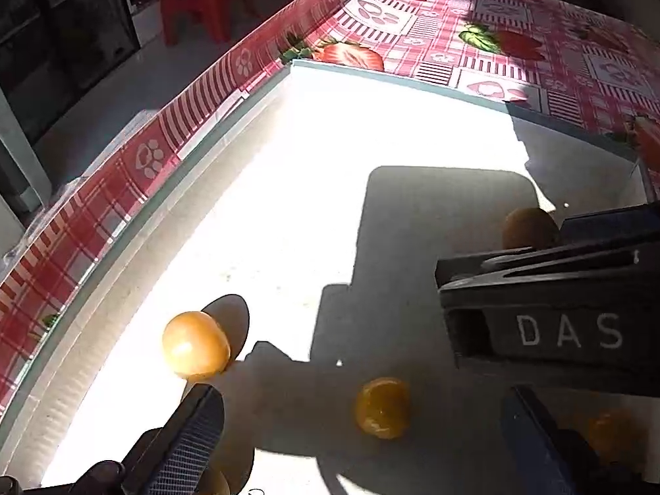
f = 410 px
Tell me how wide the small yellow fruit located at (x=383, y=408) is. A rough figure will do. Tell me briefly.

Looks like 2 cm.

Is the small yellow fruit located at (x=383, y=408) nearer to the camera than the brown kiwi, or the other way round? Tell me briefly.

The small yellow fruit, by the look of it.

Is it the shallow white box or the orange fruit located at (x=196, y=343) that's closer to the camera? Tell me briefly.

The orange fruit is closer.

